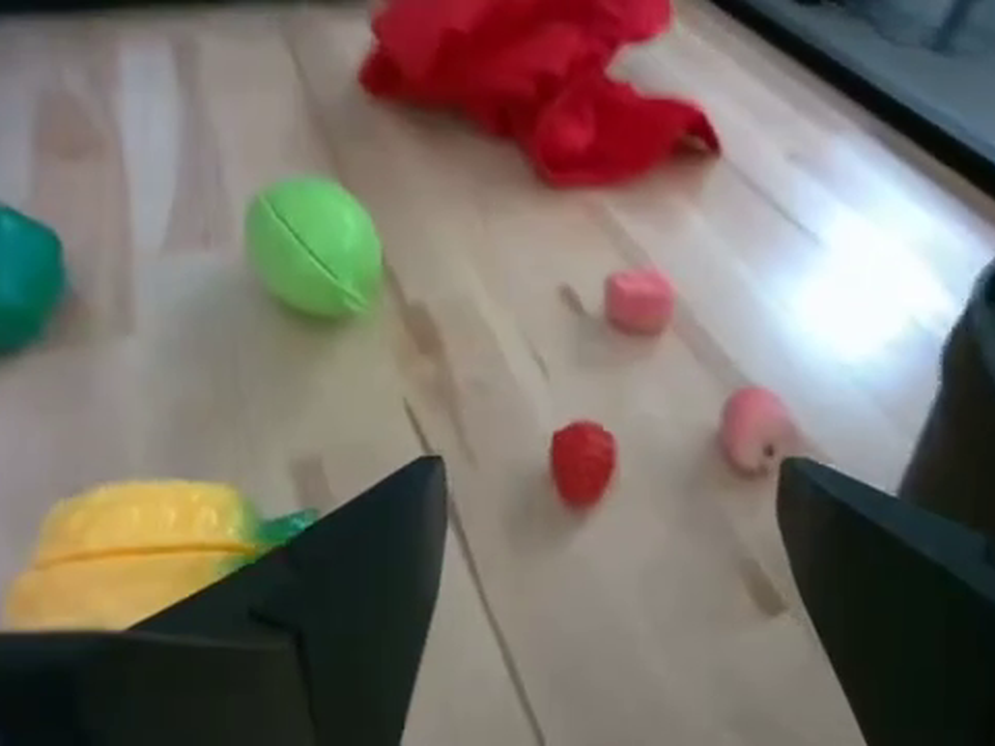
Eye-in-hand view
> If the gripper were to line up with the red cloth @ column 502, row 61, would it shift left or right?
left
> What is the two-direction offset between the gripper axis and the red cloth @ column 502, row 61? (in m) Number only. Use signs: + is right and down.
-0.044, -0.082
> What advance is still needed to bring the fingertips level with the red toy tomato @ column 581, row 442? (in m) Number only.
0.104
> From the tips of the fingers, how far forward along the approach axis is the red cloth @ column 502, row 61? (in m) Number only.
0.285
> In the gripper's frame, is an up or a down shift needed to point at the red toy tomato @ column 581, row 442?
down
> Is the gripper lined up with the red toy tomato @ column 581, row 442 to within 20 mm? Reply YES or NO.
NO
